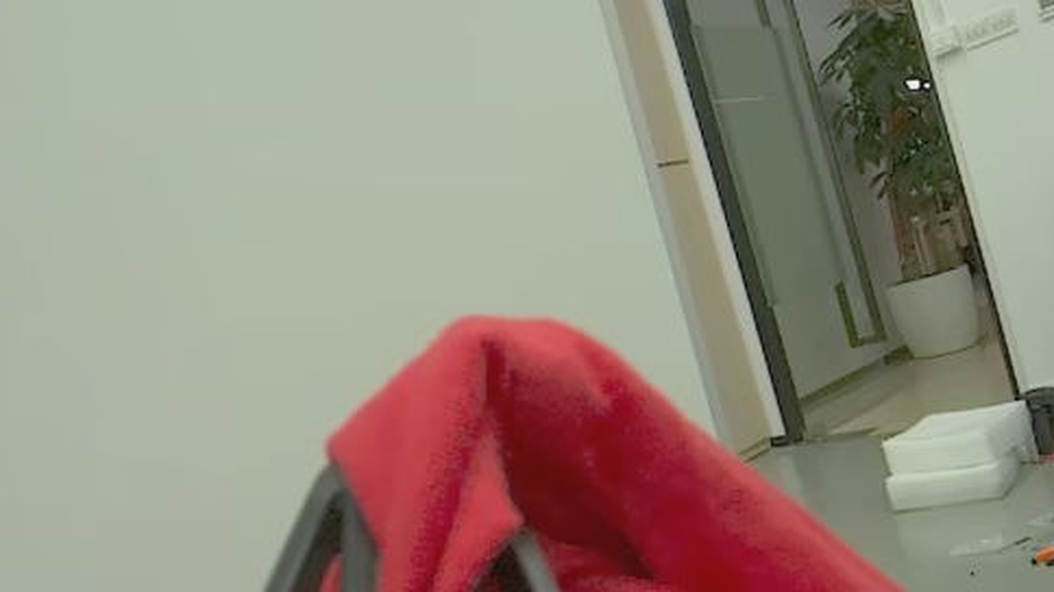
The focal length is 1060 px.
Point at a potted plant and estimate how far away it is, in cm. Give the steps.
Location: (872, 70)
Edge pixels: (858, 6), (950, 351)
Size in pixels = sqrt((950 - 858)^2 + (351 - 6)^2) = 357 px
Actual size: about 152.7 cm
Depth = focal length * actual size / size in pixels = 1060 * 152.7 / 357 = 453.4 cm
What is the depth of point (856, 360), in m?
4.643
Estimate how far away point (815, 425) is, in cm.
437.2
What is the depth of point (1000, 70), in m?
3.473
